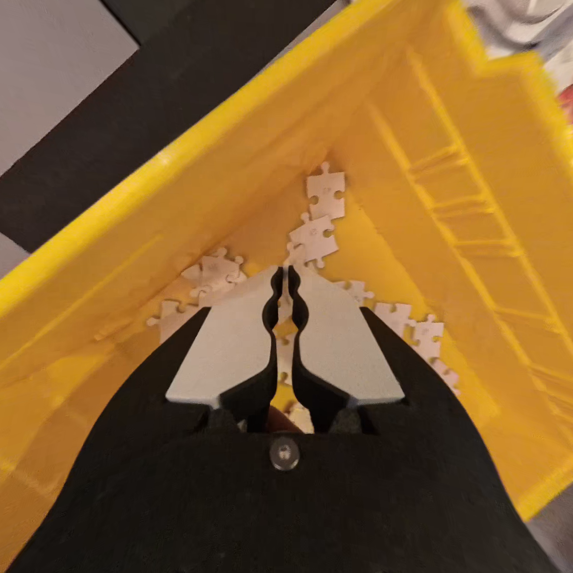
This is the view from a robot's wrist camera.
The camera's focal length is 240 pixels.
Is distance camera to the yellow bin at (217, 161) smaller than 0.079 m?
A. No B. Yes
B
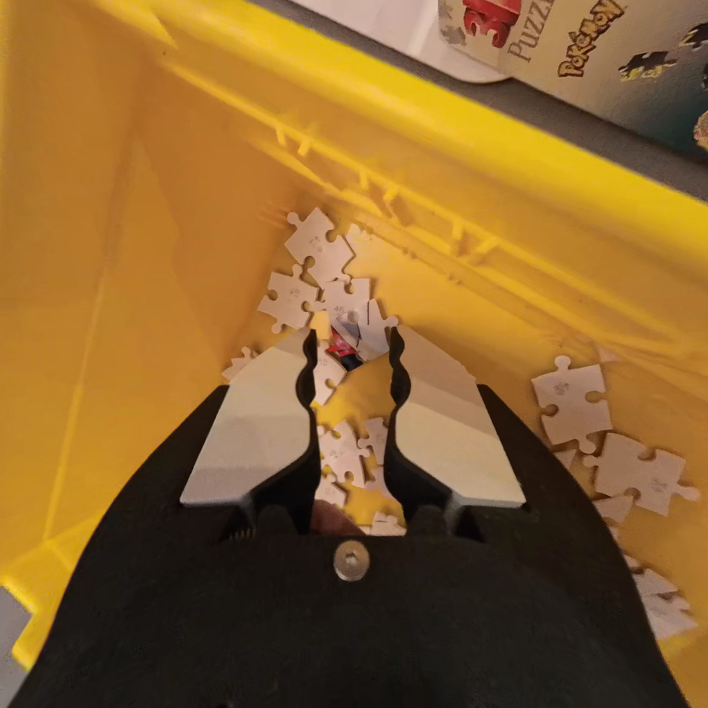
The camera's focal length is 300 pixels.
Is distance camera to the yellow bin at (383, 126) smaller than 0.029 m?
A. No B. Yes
A
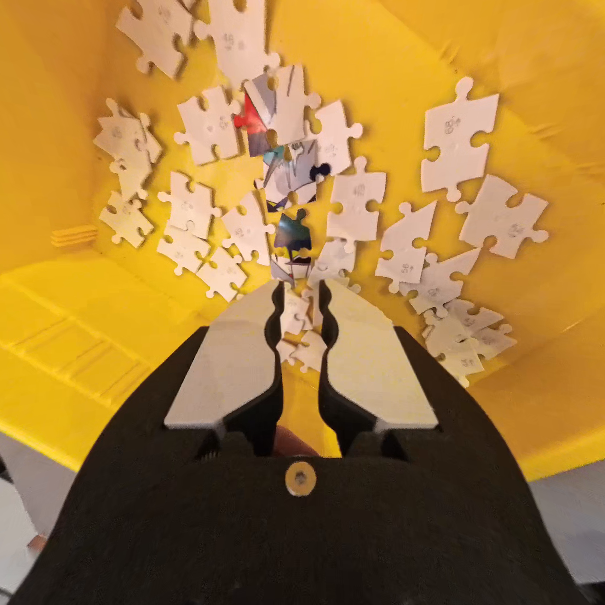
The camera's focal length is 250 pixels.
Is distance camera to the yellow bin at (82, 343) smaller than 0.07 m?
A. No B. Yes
A
